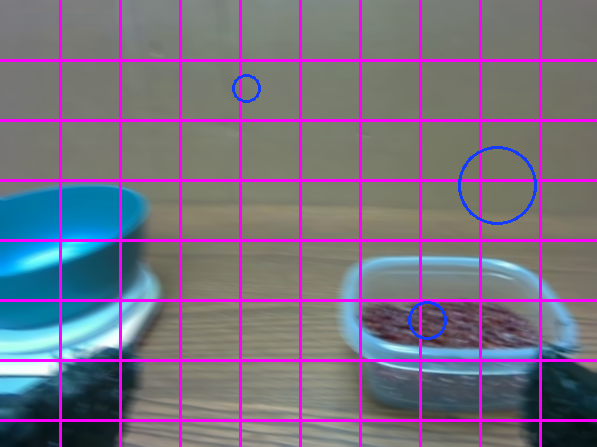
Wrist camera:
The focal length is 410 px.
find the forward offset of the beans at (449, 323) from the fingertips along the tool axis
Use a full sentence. Moving straight along its axis, the tool tip reaches the level of the beans at (449, 323) after 18.4 centimeters.
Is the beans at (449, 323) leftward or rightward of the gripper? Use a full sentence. Horizontally, the beans at (449, 323) are offset from the gripper to the right.
